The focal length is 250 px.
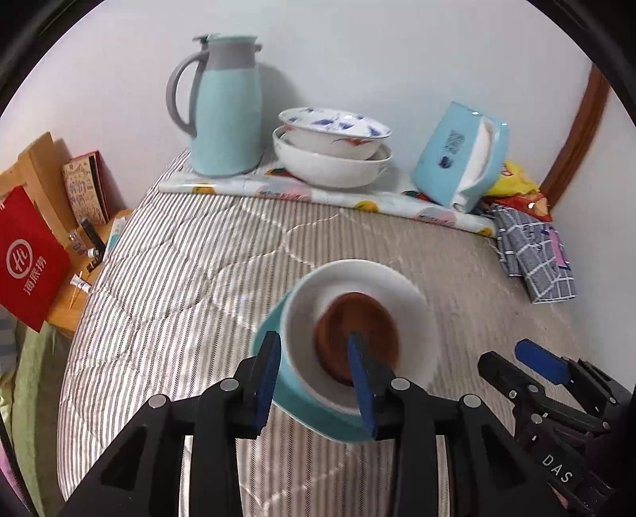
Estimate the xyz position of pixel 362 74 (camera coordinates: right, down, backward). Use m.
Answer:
(0.089, -0.375, -0.333)

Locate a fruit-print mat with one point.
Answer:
(318, 195)

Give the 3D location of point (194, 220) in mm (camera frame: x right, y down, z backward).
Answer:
(-166, -78, -302)

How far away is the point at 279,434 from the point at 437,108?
1.943ft

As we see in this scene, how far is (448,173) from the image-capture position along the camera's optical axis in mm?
351

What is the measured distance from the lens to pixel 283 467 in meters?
0.159

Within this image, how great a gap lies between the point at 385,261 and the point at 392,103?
1.097 ft

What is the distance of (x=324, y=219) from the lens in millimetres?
336

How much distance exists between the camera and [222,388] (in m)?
0.075

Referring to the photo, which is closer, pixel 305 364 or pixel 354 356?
pixel 354 356

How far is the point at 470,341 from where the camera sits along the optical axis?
0.253 m

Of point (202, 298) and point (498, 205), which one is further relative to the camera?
point (498, 205)

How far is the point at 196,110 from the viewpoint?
0.267m

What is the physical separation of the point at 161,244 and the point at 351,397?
0.286m

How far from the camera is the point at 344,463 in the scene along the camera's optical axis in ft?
0.545

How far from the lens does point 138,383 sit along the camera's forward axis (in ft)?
0.575

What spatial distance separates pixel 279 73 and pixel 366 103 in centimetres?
17.7

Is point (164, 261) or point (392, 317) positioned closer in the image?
point (392, 317)
